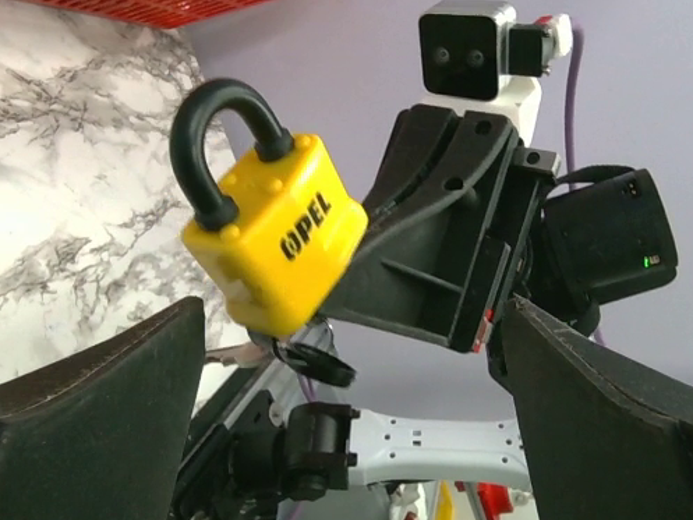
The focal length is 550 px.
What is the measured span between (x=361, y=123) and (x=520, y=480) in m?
0.476

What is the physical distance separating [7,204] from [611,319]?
0.703 meters

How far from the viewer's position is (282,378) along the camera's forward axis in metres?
0.743

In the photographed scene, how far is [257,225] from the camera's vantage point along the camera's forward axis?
0.440ft

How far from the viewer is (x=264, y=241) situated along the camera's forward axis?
136mm

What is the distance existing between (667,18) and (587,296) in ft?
1.509

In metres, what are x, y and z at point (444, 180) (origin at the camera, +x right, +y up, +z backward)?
(0.039, 0.032, -0.217)

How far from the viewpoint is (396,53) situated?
691mm

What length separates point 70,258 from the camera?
0.482 m

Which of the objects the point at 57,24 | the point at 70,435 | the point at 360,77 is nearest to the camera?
the point at 70,435

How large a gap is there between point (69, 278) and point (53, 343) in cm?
5.8

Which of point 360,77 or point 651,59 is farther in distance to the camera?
point 360,77

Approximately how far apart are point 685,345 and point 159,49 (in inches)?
30.59

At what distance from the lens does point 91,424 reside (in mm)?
92

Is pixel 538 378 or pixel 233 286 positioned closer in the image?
pixel 538 378

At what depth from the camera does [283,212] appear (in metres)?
0.139

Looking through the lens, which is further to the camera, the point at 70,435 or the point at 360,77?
the point at 360,77

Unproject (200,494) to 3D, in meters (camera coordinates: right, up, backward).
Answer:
(-0.143, -0.228, -0.547)

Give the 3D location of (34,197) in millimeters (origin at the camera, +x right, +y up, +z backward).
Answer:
(-259, 52, -463)

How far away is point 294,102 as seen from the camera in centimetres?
75.4

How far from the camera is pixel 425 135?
0.235m

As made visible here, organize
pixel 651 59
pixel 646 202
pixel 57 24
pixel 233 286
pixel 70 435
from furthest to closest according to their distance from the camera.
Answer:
pixel 651 59 > pixel 57 24 > pixel 646 202 > pixel 233 286 > pixel 70 435

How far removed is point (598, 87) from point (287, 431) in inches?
20.96
